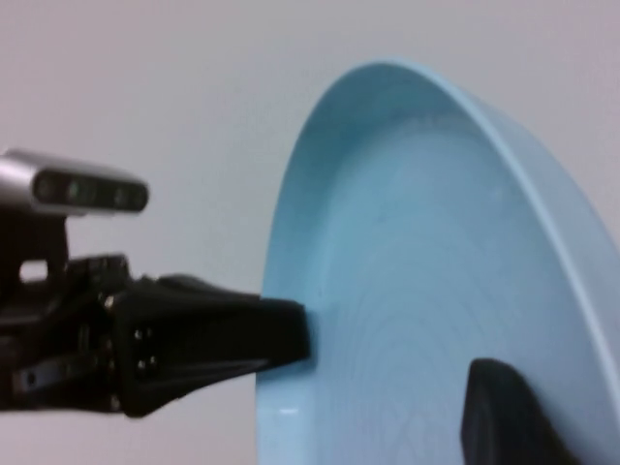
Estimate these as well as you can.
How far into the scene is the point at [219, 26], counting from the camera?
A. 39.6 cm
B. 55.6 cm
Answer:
B
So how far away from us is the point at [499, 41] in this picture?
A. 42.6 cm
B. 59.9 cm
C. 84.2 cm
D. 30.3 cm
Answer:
A
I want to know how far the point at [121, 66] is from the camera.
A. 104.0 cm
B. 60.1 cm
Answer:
B
